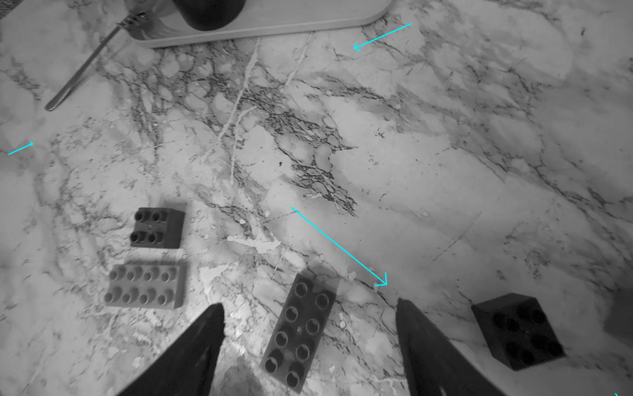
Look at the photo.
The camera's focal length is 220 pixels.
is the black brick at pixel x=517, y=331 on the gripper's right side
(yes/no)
yes

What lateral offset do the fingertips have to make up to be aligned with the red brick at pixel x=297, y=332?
Estimate: 0.9 cm to the left.

